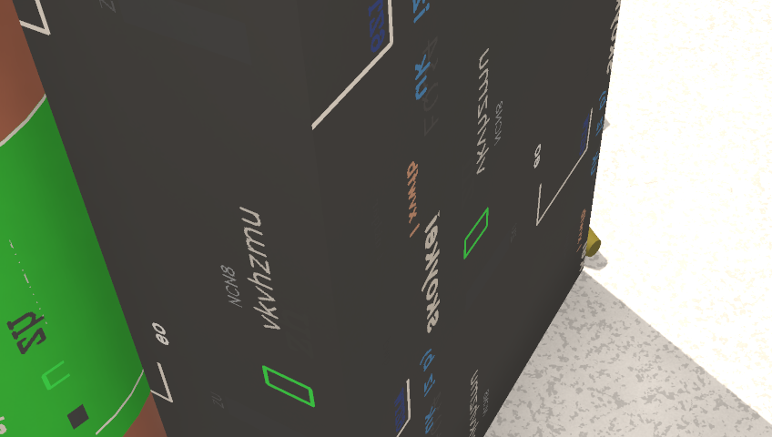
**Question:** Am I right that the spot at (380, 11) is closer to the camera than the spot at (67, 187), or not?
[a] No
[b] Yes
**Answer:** b

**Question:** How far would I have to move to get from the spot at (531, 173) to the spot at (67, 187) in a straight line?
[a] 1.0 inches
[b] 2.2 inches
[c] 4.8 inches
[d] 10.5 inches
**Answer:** c

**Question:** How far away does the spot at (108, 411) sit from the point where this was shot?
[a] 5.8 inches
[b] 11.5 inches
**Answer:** b

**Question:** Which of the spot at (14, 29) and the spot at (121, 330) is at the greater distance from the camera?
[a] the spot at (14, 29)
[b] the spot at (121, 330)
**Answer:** b

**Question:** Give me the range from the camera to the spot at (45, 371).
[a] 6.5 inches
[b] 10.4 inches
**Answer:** b

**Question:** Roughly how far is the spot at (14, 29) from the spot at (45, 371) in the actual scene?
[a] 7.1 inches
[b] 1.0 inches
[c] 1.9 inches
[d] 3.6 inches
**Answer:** d

